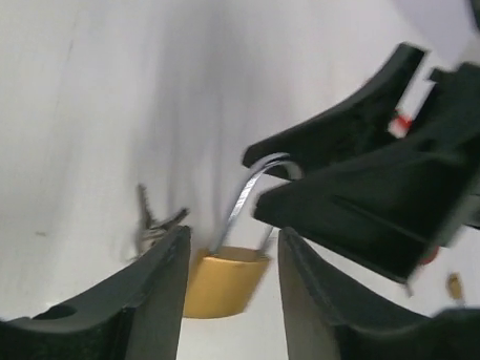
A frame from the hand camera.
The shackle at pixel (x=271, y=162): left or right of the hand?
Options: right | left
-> right
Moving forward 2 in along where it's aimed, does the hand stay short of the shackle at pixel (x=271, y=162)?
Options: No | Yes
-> Yes
